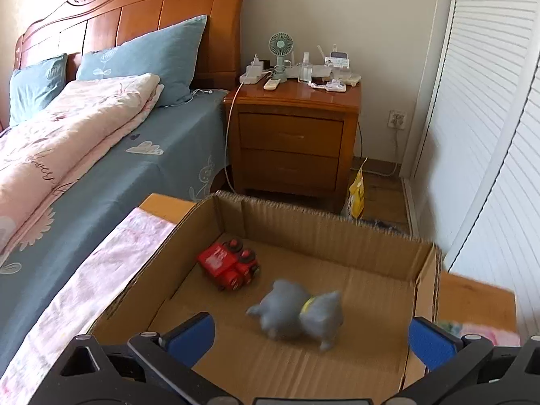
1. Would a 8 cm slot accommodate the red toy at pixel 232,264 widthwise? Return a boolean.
true
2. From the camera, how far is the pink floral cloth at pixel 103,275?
approximately 31.7 cm
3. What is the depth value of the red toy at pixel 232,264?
approximately 29.0 cm
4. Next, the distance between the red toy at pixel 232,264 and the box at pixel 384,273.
approximately 16.3 cm
